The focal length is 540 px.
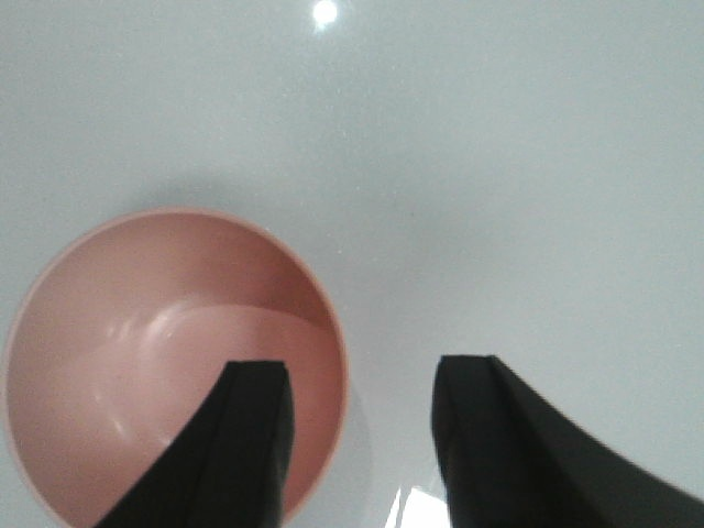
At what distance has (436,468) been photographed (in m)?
0.256

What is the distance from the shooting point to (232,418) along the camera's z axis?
96 millimetres

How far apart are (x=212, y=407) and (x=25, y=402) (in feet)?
0.496

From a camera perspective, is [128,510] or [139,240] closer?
[128,510]

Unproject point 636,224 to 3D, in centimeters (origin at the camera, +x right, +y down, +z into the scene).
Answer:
(14.0, -1.3, 26.5)

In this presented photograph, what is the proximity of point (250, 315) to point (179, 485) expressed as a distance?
0.582ft

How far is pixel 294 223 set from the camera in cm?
26.9

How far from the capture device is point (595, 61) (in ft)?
0.901

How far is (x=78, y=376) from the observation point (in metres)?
0.232

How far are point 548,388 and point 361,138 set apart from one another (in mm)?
152

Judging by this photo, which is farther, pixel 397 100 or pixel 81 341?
pixel 397 100

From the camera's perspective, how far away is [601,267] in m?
0.263

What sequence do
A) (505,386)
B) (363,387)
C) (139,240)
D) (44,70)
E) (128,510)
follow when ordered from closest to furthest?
(128,510) < (505,386) < (139,240) < (363,387) < (44,70)

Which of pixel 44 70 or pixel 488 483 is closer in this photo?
pixel 488 483

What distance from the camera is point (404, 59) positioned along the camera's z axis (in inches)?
10.98

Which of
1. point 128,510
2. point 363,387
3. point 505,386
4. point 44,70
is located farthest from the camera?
point 44,70

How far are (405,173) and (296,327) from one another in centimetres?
9.4

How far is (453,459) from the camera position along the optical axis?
92 mm

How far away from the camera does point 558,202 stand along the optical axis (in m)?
0.268

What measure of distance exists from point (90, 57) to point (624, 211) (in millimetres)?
281

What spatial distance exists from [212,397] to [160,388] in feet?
0.556

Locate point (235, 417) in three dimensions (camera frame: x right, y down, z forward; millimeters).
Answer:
(-20, 29, 96)

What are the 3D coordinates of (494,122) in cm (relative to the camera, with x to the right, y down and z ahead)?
(7.3, -6.5, 27.4)
